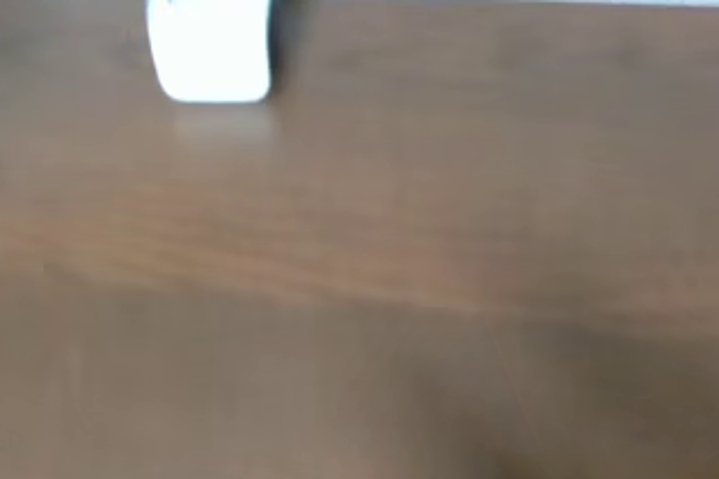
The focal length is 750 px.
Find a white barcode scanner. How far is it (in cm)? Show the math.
Position in the image: (211, 1)
Edges: (147, 17), (271, 17)
Span in the image = 271 - 147 = 124 px
Real span ≈ 9.5 cm
Depth = focal length · real span / span in the image = 750 · 9.5 / 124 = 57.5 cm
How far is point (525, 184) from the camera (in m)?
0.508
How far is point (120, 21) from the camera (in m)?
0.670
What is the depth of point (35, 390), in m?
0.434
